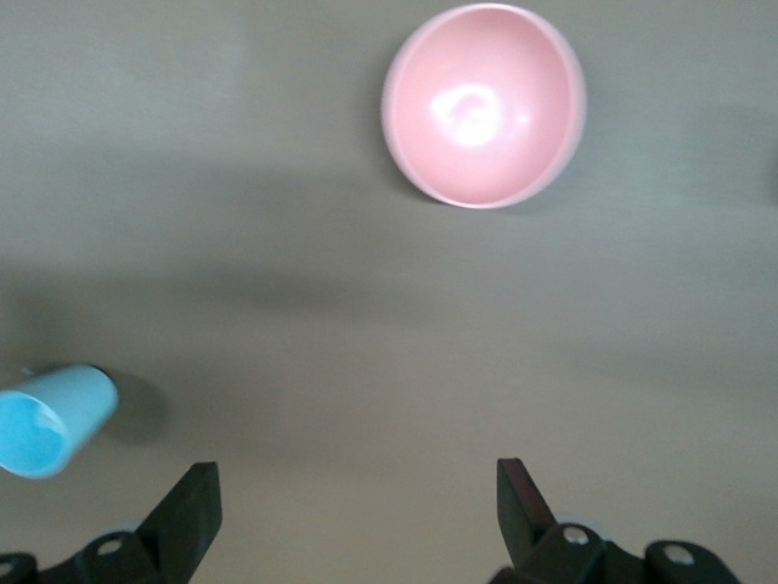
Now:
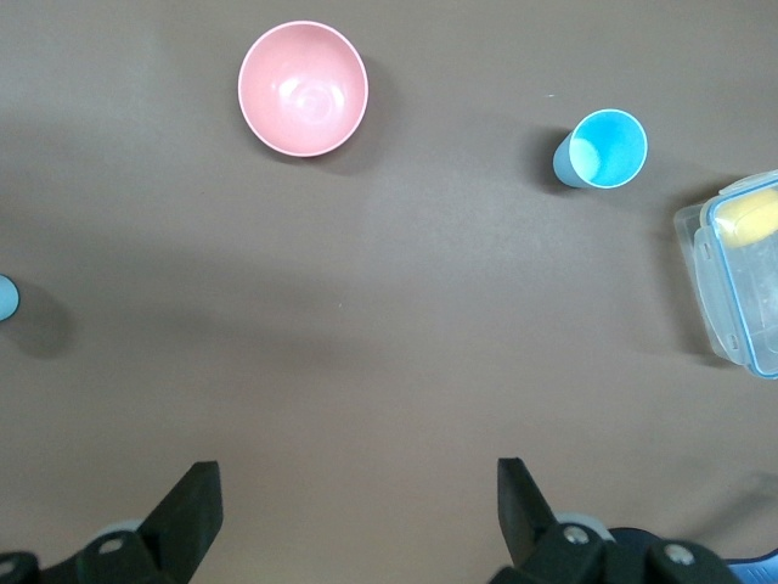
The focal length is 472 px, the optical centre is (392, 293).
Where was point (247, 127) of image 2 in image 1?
[388, 158]
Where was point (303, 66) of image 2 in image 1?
[467, 69]
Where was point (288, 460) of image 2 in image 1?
[452, 552]
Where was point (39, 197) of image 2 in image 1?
[122, 271]
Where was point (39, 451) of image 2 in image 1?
hidden
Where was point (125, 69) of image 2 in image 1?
[211, 93]
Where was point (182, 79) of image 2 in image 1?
[290, 99]
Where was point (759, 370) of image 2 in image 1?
out of view
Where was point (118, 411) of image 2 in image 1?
[247, 508]
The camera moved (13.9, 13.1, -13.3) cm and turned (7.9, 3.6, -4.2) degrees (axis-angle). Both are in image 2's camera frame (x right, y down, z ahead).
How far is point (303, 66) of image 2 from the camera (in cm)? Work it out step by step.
Same point in image 1: (467, 69)
Lens distortion: small
With the camera's turn undone = (467, 69) rotated by (-7.9, -3.6, 4.2) degrees = (447, 150)
Disparity in x = 447 - 303 = 144 px
Pixels from centre = 447 - 392 = 55 px
Depth = (focal length * move right - pixels from centre * move ahead) / disparity = (472 * 13.9 - 55 * (-13.3)) / 144 = (6560.8 - (-731.5)) / 144 = 7292.3 / 144 = 50.6 cm
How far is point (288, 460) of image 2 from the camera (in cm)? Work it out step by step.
Same point in image 1: (452, 552)
Lens distortion: small
With the camera's turn undone = (452, 552) rotated by (-7.9, -3.6, 4.2) degrees = (403, 646)
Disparity in y = 646 - 460 = 186 px
Pixels from centre = 646 - 293 = 353 px
Depth = (focal length * move down - pixels from centre * move ahead) / disparity = (472 * 13.1 - 353 * (-13.3)) / 186 = (6183.2 - (-4694.9)) / 186 = 10878.1 / 186 = 58.5 cm
